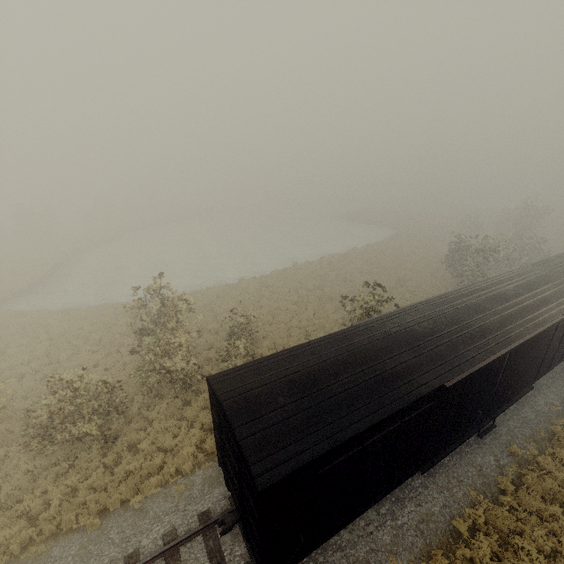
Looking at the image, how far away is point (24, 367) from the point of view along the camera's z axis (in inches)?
628

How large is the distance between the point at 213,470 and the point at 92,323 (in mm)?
15956

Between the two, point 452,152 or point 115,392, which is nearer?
point 115,392

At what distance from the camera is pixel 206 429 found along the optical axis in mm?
12695

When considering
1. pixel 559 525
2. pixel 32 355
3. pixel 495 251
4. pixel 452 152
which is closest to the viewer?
pixel 559 525

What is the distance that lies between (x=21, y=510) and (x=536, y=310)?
66.3 feet

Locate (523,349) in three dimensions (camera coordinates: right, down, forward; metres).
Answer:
(8.66, 2.42, 10.13)

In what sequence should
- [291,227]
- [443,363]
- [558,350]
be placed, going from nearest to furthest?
[443,363] < [558,350] < [291,227]

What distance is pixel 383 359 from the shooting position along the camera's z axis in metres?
8.20

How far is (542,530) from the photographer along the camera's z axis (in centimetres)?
866

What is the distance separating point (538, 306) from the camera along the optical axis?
11.4 meters

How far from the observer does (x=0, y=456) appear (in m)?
11.4

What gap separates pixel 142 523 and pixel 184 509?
1.29 metres

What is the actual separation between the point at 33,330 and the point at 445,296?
25.9 m

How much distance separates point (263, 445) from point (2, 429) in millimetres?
13532

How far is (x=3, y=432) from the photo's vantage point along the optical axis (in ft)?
39.8

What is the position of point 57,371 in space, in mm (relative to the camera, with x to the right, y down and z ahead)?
(-12302, 4906, 15469)

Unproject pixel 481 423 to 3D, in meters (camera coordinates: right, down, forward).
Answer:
(7.51, 5.32, 10.61)

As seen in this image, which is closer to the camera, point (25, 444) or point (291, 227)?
point (25, 444)

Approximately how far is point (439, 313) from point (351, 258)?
23789mm

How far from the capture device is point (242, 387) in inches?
287
